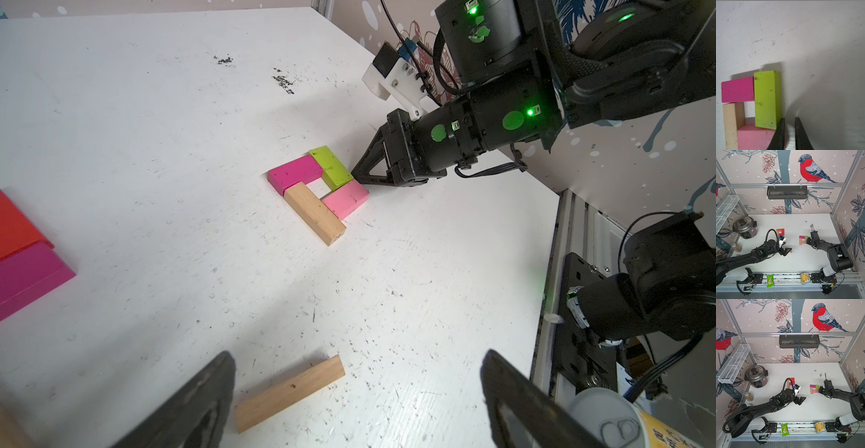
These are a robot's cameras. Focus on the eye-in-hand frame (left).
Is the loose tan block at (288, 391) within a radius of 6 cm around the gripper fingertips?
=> No.
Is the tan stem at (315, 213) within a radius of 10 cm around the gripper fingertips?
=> No.
